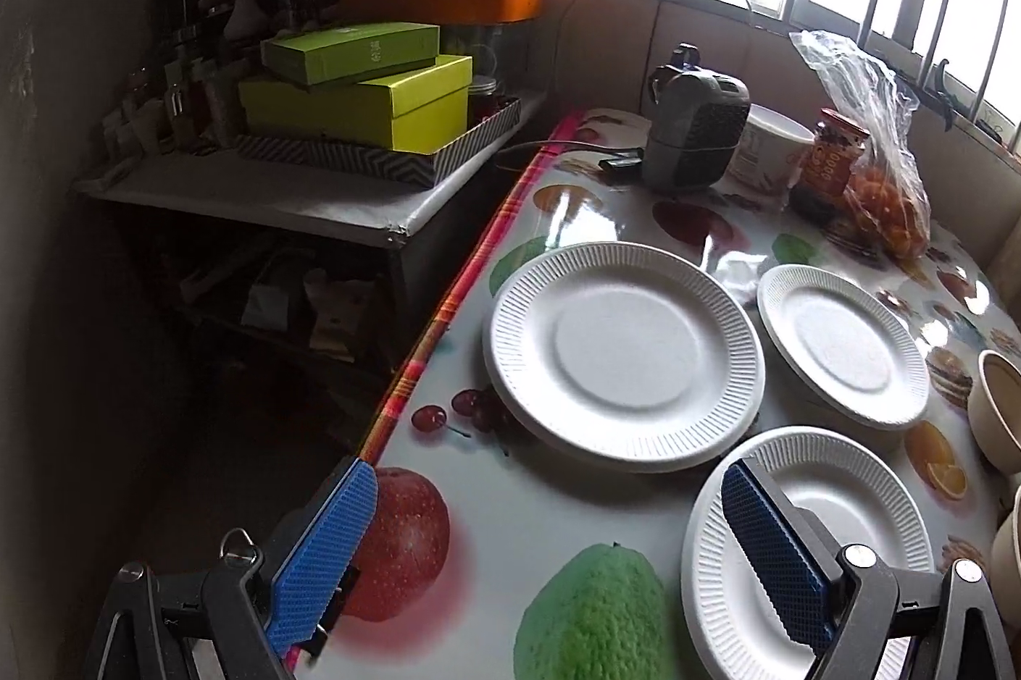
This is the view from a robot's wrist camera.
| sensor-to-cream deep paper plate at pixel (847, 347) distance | 297 millimeters |
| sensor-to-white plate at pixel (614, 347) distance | 277 millimeters |
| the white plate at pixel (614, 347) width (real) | 171 millimeters |
